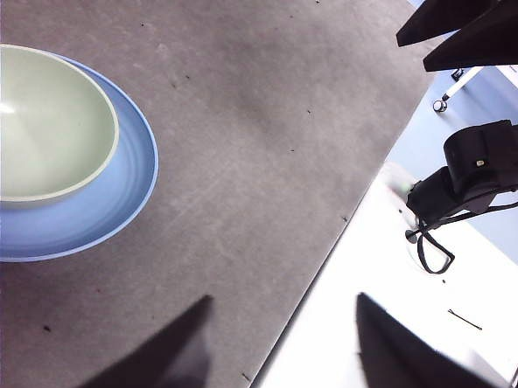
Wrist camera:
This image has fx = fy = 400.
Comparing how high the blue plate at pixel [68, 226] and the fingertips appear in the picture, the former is higher.
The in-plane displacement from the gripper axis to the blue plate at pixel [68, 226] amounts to 17.3 cm left and 5.2 cm down.
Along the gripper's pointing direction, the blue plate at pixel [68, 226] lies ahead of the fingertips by 18.7 cm.
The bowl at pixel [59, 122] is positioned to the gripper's left.
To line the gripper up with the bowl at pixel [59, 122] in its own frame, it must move 2.1 cm up.
